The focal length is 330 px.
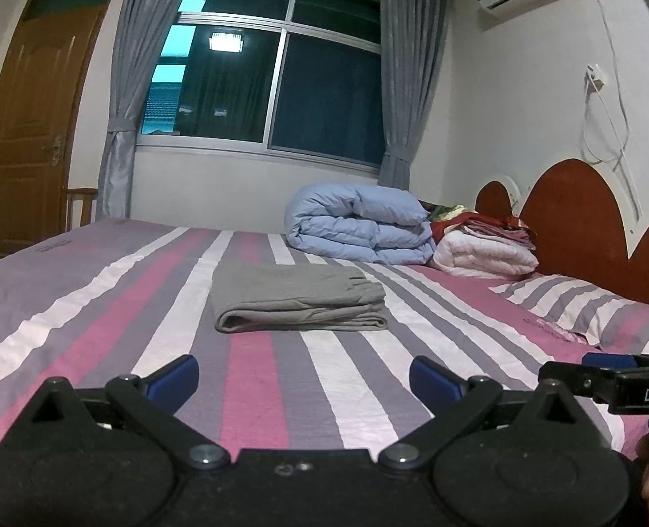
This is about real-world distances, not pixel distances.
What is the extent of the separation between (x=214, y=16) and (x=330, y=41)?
76.4 cm

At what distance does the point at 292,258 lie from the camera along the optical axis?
965 mm

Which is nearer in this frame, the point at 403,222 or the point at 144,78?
the point at 403,222

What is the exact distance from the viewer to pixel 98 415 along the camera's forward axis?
0.074 m

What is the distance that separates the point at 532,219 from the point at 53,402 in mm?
1638

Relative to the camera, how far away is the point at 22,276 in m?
0.459

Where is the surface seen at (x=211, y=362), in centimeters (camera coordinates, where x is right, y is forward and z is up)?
(-12.6, 34.6, -11.0)

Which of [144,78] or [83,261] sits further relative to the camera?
[144,78]

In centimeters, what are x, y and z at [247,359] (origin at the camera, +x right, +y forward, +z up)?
(-8.9, 36.8, -11.1)

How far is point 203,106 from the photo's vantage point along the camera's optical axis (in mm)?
1726

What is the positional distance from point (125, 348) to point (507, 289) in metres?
1.066

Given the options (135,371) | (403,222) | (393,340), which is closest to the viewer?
(135,371)

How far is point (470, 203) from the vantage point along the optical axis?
1.861 meters

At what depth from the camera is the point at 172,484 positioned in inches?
1.78

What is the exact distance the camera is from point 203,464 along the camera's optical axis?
5.2 centimetres

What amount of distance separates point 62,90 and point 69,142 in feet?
1.176

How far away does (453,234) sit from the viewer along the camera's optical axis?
116.1cm

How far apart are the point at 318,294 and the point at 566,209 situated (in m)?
1.217

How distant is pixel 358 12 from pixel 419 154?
112.6 centimetres

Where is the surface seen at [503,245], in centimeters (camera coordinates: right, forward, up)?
(71.3, 119.1, 8.1)

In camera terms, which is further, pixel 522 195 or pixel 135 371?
pixel 522 195

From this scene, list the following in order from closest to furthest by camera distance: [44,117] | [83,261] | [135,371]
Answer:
[135,371] < [83,261] < [44,117]

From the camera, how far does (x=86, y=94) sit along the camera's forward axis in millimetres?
1402
